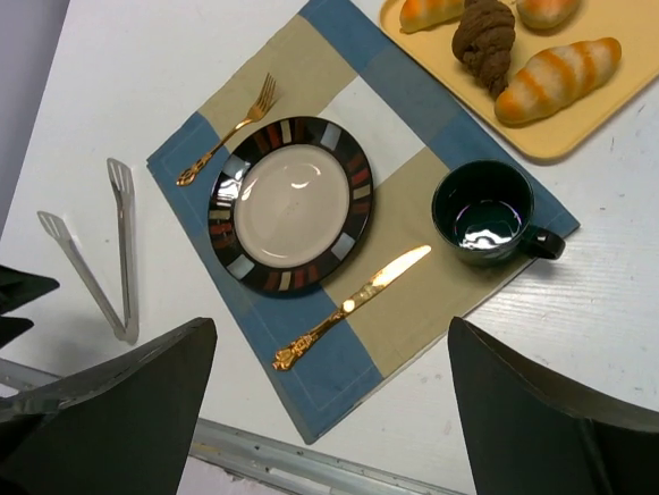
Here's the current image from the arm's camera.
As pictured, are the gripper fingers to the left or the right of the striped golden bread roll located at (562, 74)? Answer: Left
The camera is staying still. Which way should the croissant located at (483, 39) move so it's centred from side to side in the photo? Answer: Left
